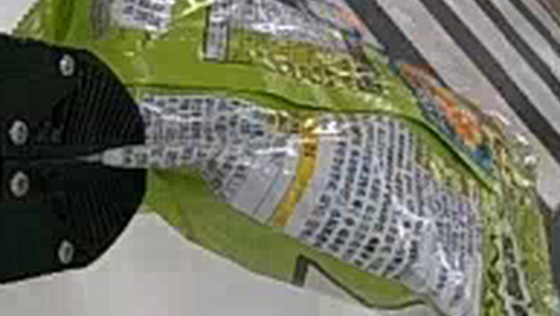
### How much distance separates the camera from the spot at pixel (x=520, y=85) in cm?
approx. 376 cm

### How much distance separates the camera from the spot at pixel (x=448, y=56) in cm?
approx. 328 cm

### How much distance separates the camera from the spot at pixel (x=454, y=47) in cm?
approx. 344 cm

### How much distance separates the camera from the spot at pixel (x=500, y=50) in cm?
approx. 397 cm

### How much distance separates the camera from the spot at pixel (x=532, y=62) in cm?
approx. 424 cm

### How much distance separates the camera from the spot at pixel (x=491, y=36) in cm?
approx. 404 cm

### In three-dimensional space, how far apart are the spot at pixel (x=520, y=85) and the spot at pixel (x=500, y=50) in cm?
approx. 34 cm

